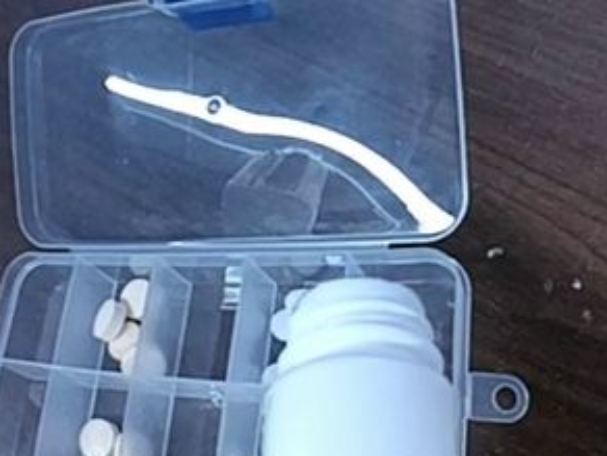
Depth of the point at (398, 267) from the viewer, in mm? 159
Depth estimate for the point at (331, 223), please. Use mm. 169
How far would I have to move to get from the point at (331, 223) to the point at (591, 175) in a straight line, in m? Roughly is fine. 0.07
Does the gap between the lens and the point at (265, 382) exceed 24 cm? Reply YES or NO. NO
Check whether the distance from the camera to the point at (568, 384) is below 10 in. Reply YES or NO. YES
